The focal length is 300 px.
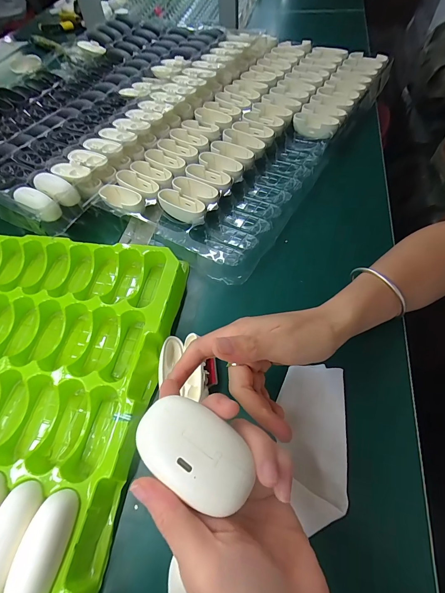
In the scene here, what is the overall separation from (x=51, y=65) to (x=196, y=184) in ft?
1.663

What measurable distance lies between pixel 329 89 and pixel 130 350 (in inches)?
21.19

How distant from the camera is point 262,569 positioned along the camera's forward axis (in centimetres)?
13.9

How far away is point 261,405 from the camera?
20.8 cm

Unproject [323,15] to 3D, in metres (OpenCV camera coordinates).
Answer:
(0.275, -0.766, 0.808)

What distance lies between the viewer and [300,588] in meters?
0.145

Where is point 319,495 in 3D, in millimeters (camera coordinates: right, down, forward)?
(73, 150, 223)

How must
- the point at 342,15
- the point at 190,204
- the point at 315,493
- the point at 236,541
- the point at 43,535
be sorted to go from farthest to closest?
the point at 342,15
the point at 190,204
the point at 315,493
the point at 43,535
the point at 236,541

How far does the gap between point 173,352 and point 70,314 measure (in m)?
0.119

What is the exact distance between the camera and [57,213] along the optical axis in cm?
36.6

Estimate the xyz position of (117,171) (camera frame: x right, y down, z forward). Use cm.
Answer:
(-15.0, -17.9, 42.3)

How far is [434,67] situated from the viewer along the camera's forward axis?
1.288 metres

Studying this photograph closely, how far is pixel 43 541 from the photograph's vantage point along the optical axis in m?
0.193

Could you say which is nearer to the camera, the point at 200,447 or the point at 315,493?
the point at 200,447

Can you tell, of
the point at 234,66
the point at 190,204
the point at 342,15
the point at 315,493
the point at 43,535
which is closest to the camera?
the point at 43,535

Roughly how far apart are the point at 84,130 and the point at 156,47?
1.009 feet

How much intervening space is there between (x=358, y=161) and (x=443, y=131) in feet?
4.132

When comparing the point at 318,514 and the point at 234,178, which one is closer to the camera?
the point at 318,514

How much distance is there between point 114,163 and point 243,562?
45.0cm

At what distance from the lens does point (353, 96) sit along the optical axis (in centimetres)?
48.8

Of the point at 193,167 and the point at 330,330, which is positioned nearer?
the point at 330,330

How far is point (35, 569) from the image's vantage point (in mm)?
189

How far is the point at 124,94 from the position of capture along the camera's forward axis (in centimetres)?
51.7
